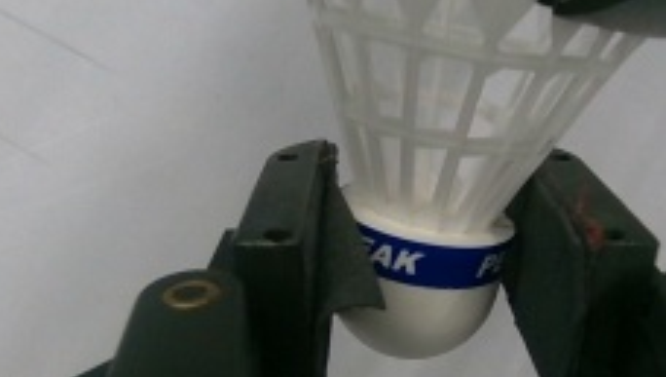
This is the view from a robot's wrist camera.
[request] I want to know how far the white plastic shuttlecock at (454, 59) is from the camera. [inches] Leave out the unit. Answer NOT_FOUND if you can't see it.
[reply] 2.5
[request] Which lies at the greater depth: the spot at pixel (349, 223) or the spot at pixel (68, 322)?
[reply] spot at pixel (68, 322)
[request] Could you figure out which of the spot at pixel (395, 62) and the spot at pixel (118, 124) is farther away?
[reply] spot at pixel (118, 124)
